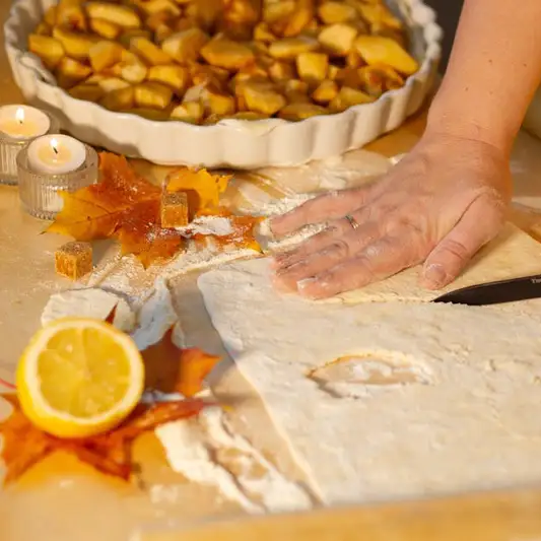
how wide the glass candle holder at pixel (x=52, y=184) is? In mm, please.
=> 53 mm
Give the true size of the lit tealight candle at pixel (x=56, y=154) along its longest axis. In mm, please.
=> 37 mm
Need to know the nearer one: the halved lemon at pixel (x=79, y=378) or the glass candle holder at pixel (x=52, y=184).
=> the halved lemon
